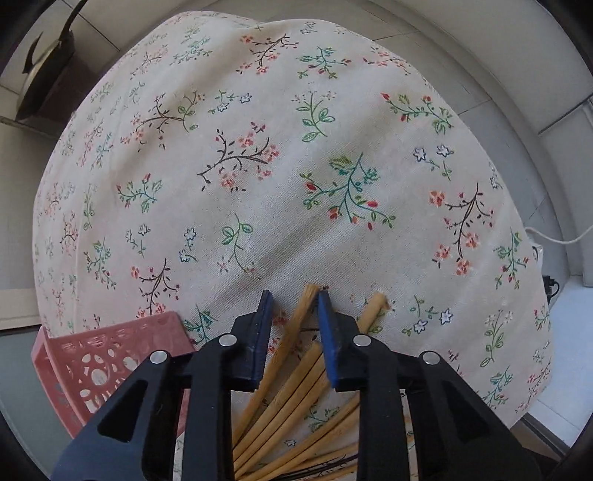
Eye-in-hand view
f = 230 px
Prompt: How do point (x=451, y=223) and point (x=272, y=101) compare, which is closer to the camera?
Response: point (x=451, y=223)

Prompt: distance from point (x=467, y=125) to point (x=272, y=101)?
Response: roughly 14.5 cm

Prompt: Can you tell how far point (x=196, y=210) is from the camera?
Response: roughly 13.8 cm

Prompt: what depth is point (x=216, y=360) at
Response: roughly 6.8 cm

Prompt: From the camera's point of view, is point (x=260, y=421) more than 26 cm away? (yes/no)
Response: no

Prompt: Is the gap between the camera and point (x=429, y=310) smaller than 5 cm? (yes/no)
Response: no

Prompt: Could you work out the distance between point (x=429, y=310) and point (x=196, y=210)?
Response: roughly 15.8 cm

